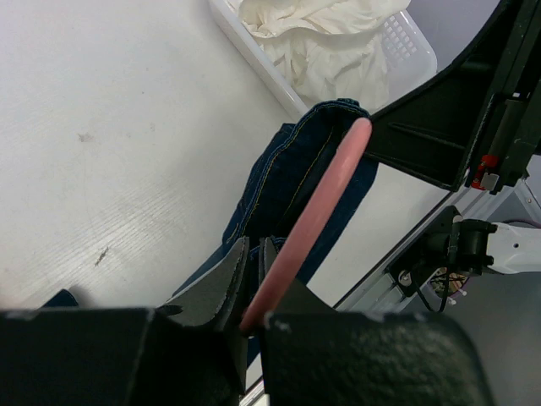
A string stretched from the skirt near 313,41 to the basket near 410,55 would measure 21.5 cm.
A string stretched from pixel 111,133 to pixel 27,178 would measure 12.7 cm.
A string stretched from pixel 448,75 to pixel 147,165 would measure 42.8 cm.
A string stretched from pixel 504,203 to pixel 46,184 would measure 84.6 cm.
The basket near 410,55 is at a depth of 56.9 cm.
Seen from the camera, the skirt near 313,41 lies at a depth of 46.0 cm.
